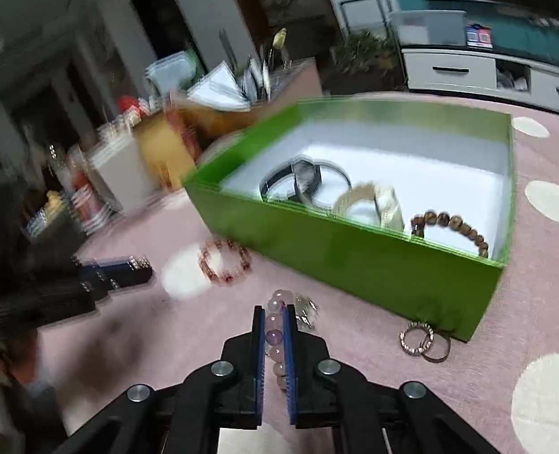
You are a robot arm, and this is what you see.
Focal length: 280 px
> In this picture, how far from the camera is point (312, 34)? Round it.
301 cm, roughly.
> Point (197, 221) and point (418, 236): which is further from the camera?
Farther: point (197, 221)
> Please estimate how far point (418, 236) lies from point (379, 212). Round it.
That's roughly 4 cm.
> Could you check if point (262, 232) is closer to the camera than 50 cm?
yep
